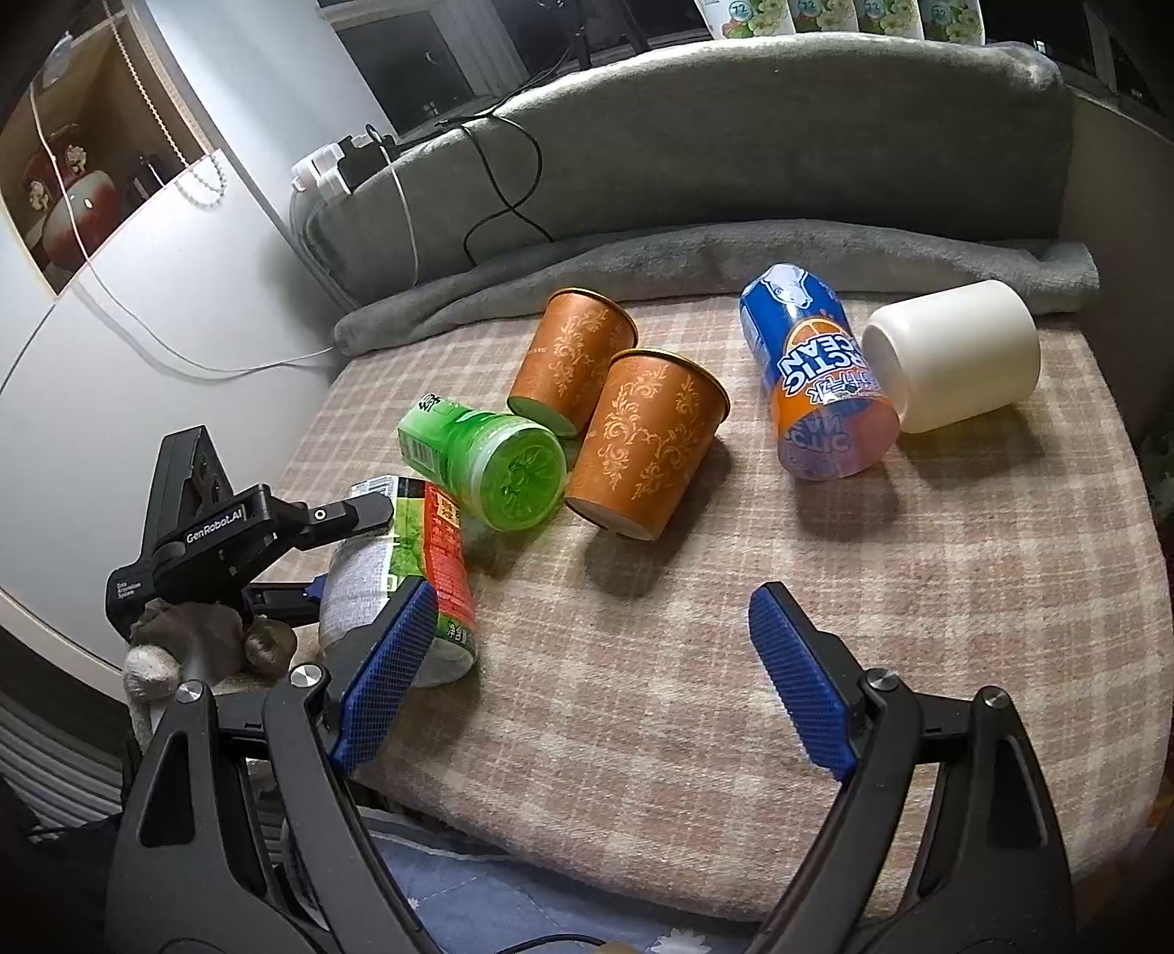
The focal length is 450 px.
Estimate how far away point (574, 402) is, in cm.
27.9
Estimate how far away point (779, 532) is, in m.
0.215
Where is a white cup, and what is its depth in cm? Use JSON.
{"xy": [952, 356], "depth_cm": 16.3}
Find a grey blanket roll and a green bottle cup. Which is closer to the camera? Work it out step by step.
Grey blanket roll: pixel (703, 260), depth ≈ 32.6 cm
Green bottle cup: pixel (503, 465), depth ≈ 24.1 cm
Compare the depths: 24.1 < 32.6
Answer: green bottle cup
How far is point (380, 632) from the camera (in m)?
0.084
